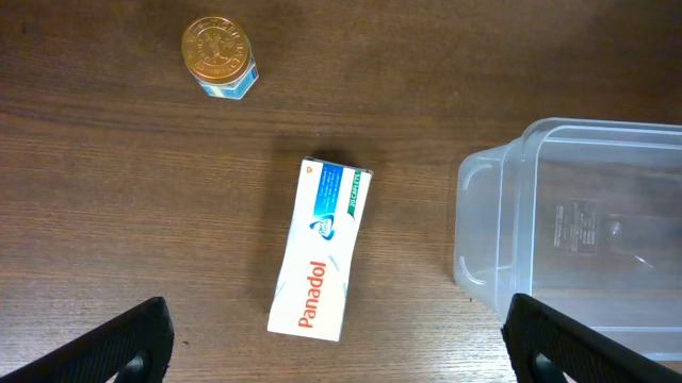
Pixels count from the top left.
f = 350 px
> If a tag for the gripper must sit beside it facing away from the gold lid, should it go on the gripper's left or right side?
right
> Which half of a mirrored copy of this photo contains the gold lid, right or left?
right
